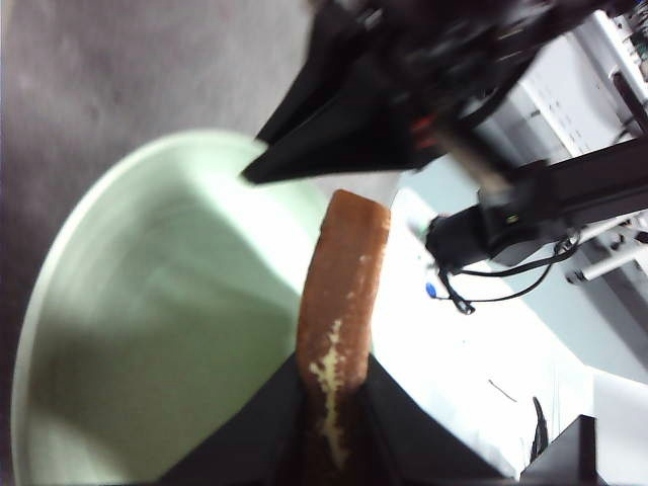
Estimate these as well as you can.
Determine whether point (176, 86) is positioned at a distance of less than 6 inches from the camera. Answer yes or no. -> No.
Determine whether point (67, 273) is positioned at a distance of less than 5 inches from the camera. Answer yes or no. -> No.
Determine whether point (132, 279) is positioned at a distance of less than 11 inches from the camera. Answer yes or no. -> Yes.
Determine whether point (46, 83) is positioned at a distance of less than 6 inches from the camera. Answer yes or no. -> No.
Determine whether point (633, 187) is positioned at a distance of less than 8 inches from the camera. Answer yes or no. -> No.
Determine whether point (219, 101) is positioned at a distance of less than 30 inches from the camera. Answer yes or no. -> Yes.
